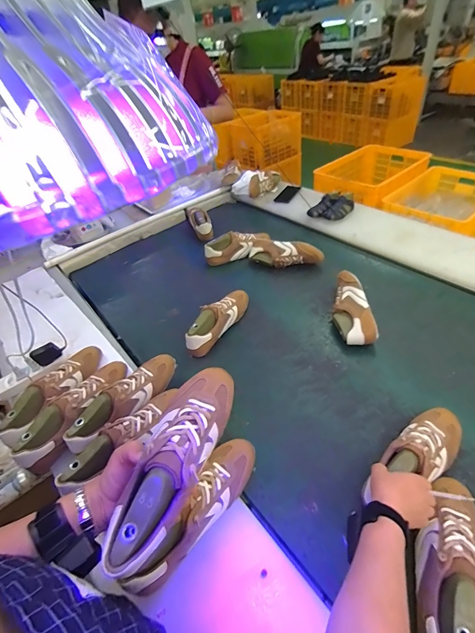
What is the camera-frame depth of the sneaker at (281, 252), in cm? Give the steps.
Opposite edges: (249, 253), (324, 257)
Physical size parallel to the image plane ≈ 26.9 cm
Apparent size = √((324 − 249)² + (257 − 253)²) = 75 px
Focal length ≈ 310 px
Depth = focal length × physical size / apparent size = 310 × 26.9 / 75 = 111.2 cm
